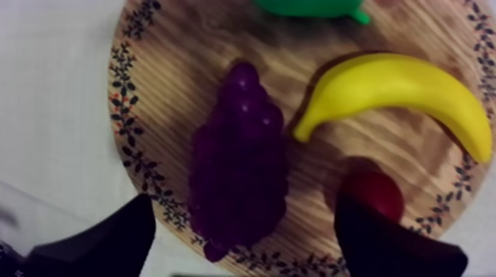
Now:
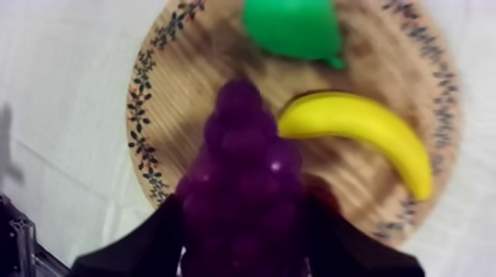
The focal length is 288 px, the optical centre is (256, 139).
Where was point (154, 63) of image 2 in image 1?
[133, 58]
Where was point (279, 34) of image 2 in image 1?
out of view
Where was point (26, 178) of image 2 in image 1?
[20, 221]
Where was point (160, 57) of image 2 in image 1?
[139, 49]
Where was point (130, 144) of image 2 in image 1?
[125, 163]
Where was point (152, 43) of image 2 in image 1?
[125, 33]
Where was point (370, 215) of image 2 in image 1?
[426, 189]
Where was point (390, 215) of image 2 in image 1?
[447, 185]
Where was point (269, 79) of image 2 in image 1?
[283, 50]
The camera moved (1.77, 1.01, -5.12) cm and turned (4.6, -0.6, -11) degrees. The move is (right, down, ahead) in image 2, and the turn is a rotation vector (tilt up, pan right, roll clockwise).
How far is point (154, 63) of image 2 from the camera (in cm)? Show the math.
Match in image 1: (133, 58)
Lens distortion: too large to triangulate
Estimated depth ≈ 24.0 cm
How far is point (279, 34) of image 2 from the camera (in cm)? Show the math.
Match in image 1: out of view, so can't triangulate
Estimated depth ≈ 18.9 cm
